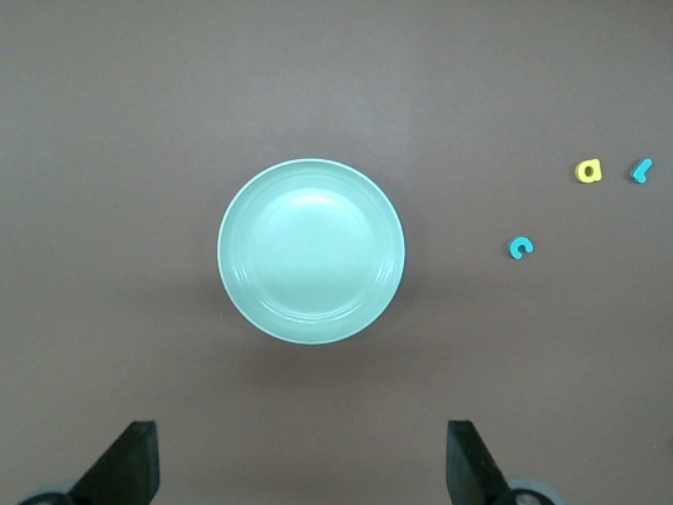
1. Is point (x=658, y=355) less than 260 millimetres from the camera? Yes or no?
no
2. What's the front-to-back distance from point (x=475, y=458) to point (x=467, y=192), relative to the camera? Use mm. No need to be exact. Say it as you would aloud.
four hundred fourteen millimetres
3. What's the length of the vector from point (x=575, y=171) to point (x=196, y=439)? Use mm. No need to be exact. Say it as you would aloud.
five hundred twenty-six millimetres
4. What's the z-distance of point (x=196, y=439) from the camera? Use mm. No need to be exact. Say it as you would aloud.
five hundred sixty-six millimetres
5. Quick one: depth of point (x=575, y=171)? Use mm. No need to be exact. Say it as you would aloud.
five hundred thirty-seven millimetres
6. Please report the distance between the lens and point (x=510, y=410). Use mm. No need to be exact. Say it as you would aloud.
five hundred sixty-nine millimetres
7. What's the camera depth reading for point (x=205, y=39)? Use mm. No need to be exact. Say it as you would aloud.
five hundred thirteen millimetres
